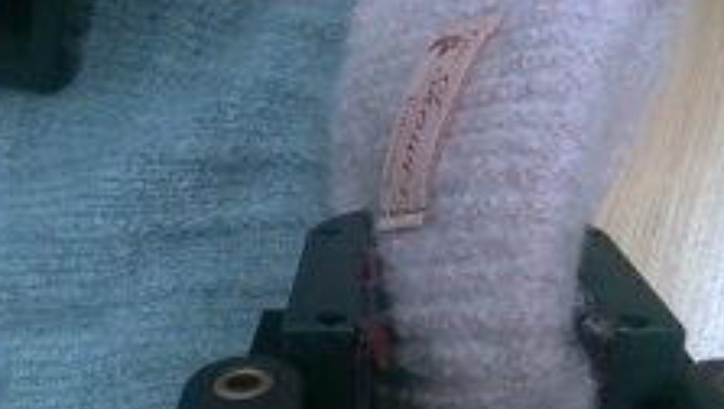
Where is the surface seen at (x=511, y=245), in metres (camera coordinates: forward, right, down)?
(0.087, 0.019, 0.005)

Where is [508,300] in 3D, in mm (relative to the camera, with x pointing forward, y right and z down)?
(85, 18, 12)

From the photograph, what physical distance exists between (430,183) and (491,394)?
3.0cm

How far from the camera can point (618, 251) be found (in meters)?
0.093

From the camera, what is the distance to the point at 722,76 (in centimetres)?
15.3

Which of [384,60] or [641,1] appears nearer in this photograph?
[641,1]

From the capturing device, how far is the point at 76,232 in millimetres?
133

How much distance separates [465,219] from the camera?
0.091m

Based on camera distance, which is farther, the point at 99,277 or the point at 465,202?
the point at 99,277

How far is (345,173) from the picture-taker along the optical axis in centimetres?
12.6

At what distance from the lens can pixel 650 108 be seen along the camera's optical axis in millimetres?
151

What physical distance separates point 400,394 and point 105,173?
79 mm

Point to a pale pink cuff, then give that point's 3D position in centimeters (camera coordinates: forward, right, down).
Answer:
(511,167), at (9.0, 1.9, -0.5)

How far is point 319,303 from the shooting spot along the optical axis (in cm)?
7.9

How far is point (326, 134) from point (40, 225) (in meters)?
0.056

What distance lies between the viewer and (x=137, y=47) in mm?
146

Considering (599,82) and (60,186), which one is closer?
(599,82)

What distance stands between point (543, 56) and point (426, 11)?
3.1 centimetres
